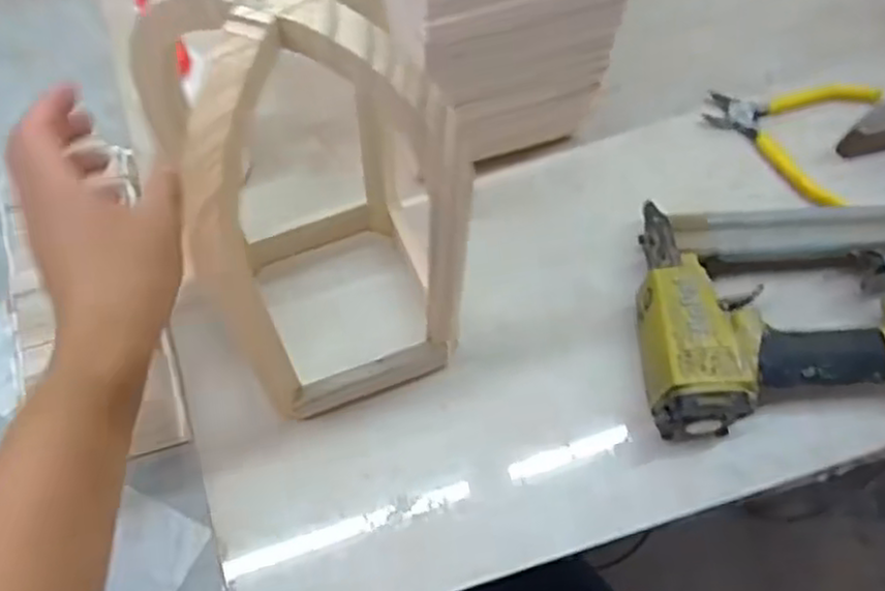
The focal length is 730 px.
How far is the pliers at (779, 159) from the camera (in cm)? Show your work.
Opposite edges: (707, 100), (881, 100)
True size across the view ≈ 12.3 cm
Apparent size = 881 - 707 = 174 px
Distance from the camera = focal length × true size / apparent size = 730 × 12.3 / 174 = 51.6 cm
